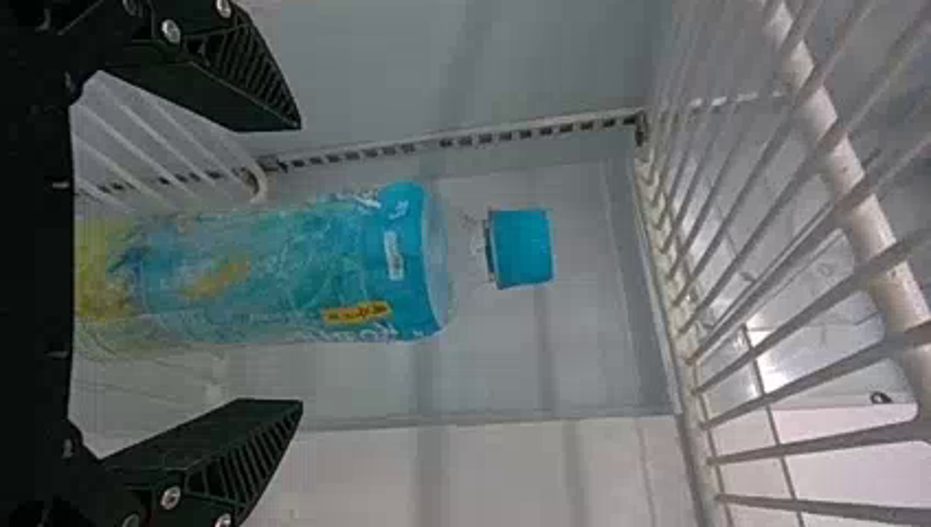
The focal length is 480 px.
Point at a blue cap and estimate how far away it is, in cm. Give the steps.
Position in the image: (519, 227)
Edges: (518, 212), (523, 284)
Span in pixels = sqrt((523 - 518)**2 + (284 - 212)**2) = 72 px
Actual span ~ 2.7 cm
Distance = focal length * actual span / span in pixels = 480 * 2.7 / 72 = 18.0 cm
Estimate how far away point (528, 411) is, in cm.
29.9
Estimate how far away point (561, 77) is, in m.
0.29
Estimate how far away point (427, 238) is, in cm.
17.0
